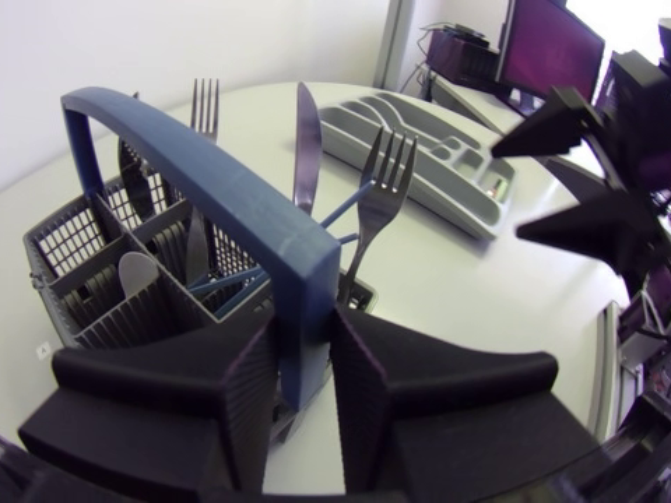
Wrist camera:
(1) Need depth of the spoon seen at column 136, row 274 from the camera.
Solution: Along the camera's viewing axis, the spoon seen at column 136, row 274 is 18.1 centimeters out.
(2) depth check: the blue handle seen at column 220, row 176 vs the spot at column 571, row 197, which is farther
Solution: Of the blue handle seen at column 220, row 176 and the spot at column 571, row 197, the one with the larger depth is the spot at column 571, row 197.
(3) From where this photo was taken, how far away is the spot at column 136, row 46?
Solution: Measured from the camera, the spot at column 136, row 46 is 42.0 centimeters away.
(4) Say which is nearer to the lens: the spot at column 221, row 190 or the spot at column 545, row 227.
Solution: The spot at column 221, row 190 and the spot at column 545, row 227 differ in depth, and the closer of them is the spot at column 221, row 190.
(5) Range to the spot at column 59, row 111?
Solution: The spot at column 59, row 111 sits 35.9 centimeters from the camera.
